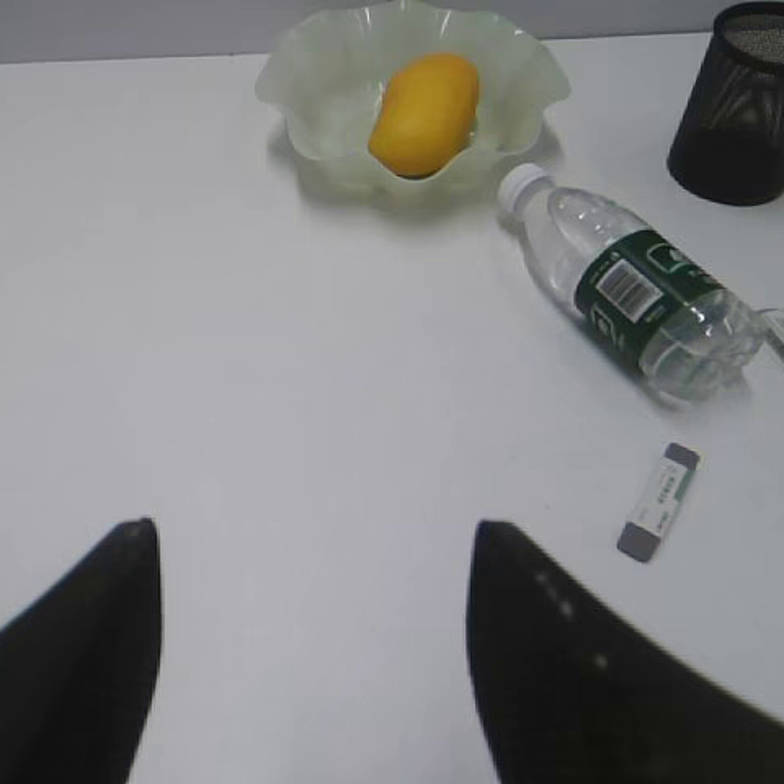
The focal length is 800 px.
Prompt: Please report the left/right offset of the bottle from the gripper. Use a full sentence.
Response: Lining my fingers up with the bottle takes a sideways move of 16.2cm right.

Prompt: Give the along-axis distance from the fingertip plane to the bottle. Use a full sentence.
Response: To be level with the bottle, the gripper must still advance 32.6cm.

